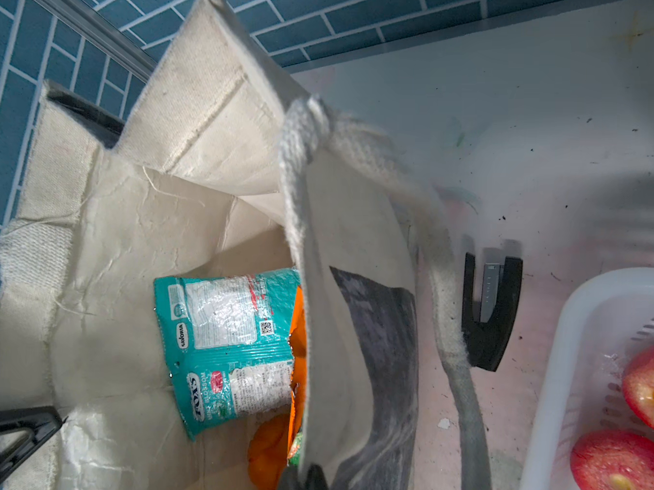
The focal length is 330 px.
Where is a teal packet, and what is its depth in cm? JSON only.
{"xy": [224, 319], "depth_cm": 28.2}
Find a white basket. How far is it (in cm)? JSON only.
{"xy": [632, 309], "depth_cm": 21.1}
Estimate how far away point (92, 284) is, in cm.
21.4
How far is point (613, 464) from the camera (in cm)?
22.4
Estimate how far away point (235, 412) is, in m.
0.30
